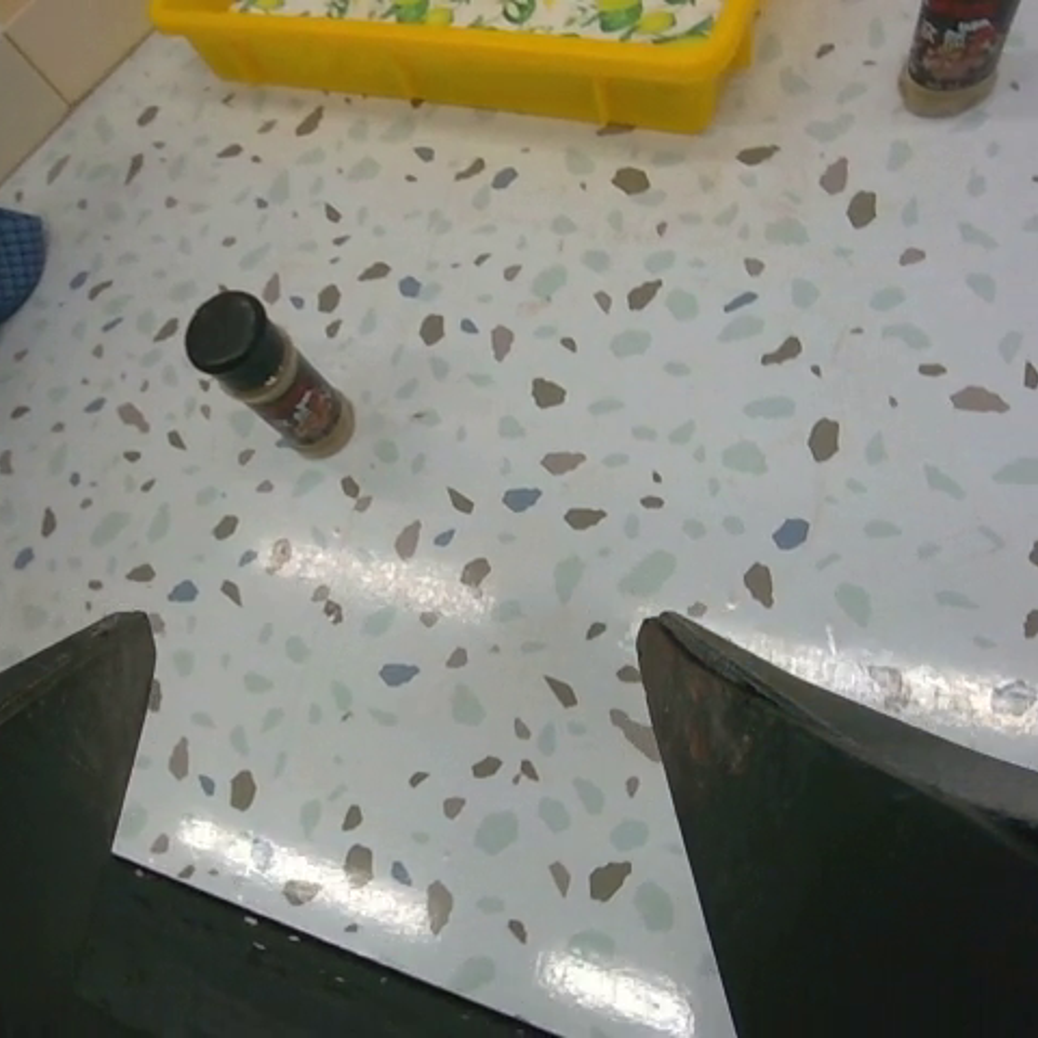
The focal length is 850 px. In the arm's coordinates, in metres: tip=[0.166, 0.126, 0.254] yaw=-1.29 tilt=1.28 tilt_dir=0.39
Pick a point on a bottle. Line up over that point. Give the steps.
Bottle: at (967, 42)
Going straight down, the gripper lands at: (606, 771)
Gap right in the image ≈ 0.189 m
Gap up in the image ≈ 0.290 m
Image right, in the arm's axes = (cos(yaw), sin(yaw)) = (cos(-1.29), sin(-1.29)) = (0.277, -0.961)
Image up, in the arm's axes = (-sin(yaw), cos(yaw)) = (0.961, 0.277)
Move = gap right × image right + gap up × image up = 0.189 × (0.277, -0.961) + 0.290 × (0.961, 0.277) = (0.331, -0.101) m
Target = tip + move = (0.166, 0.126) + (0.331, -0.101) = (0.497, 0.025) m
Distance to move = √(0.331² + (-0.101)²) = 0.346 m
Lined up to begin with (within 0.02 m)? 0.346 ≥ 0.02, so no
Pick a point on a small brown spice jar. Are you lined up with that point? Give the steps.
Small brown spice jar: at (236, 344)
Going straight down, the gripper lands at: (606, 771)
Gap right in the image ≈ -0.124 m
Gap up in the image ≈ 0.171 m
Image right, in the arm's axes = (cos(yaw), sin(yaw)) = (cos(-1.29), sin(-1.29)) = (0.277, -0.961)
Image up, in the arm's axes = (-sin(yaw), cos(yaw)) = (0.961, 0.277)
Move = gap right × image right + gap up × image up = -0.124 × (0.277, -0.961) + 0.171 × (0.961, 0.277) = (0.130, 0.167) m
Target = tip + move = (0.166, 0.126) + (0.130, 0.167) = (0.296, 0.293) m
Distance to move = √(0.130² + 0.167²) = 0.212 m
Lined up (within 0.02 m)? 0.212 ≥ 0.02, so no
